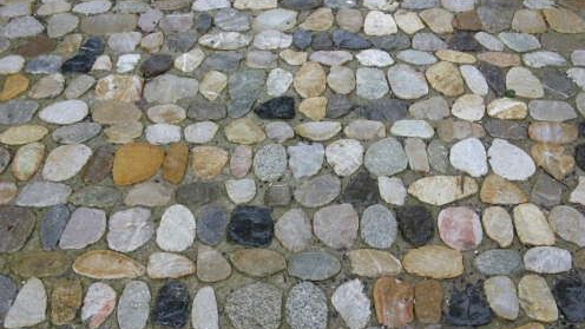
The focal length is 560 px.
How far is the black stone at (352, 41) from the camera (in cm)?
266.7
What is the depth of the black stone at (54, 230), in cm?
200.2
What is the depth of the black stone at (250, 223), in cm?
200.4
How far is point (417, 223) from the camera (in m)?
2.010
